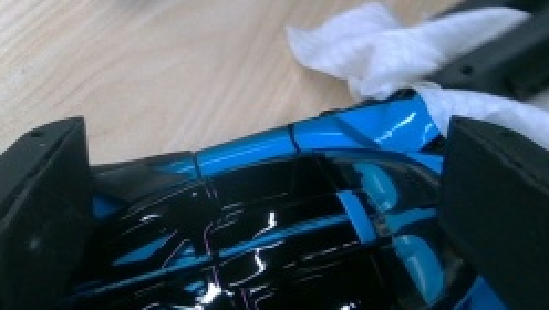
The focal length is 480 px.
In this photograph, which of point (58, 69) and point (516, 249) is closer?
point (516, 249)

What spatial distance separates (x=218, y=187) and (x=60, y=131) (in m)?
0.034

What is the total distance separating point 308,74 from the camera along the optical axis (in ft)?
0.532

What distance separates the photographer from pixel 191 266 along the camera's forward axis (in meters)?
0.089

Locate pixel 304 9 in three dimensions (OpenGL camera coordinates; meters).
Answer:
(0.011, 0.055, -0.179)

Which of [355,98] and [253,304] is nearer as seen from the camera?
[253,304]

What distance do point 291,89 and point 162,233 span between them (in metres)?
0.079

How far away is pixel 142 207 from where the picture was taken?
9.0 cm

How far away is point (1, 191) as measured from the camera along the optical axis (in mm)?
63

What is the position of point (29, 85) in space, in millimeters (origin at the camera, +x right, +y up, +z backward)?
(-78, 22, -144)

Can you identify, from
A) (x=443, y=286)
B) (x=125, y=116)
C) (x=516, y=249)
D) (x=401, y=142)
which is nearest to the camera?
(x=516, y=249)

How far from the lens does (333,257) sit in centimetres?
9.4

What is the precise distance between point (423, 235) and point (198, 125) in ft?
0.250

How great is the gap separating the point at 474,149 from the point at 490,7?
0.234 ft

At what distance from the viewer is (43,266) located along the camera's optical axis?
0.226 ft

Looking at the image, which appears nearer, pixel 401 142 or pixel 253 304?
pixel 253 304

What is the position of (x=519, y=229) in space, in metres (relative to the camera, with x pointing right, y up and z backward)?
(0.036, -0.011, -0.077)

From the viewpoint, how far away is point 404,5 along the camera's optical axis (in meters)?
0.187

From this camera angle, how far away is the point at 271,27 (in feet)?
0.564

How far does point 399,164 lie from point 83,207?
0.227 feet

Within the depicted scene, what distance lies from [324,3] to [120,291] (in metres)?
0.137

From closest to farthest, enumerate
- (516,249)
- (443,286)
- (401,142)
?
1. (516,249)
2. (443,286)
3. (401,142)

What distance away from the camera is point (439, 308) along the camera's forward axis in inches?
3.92
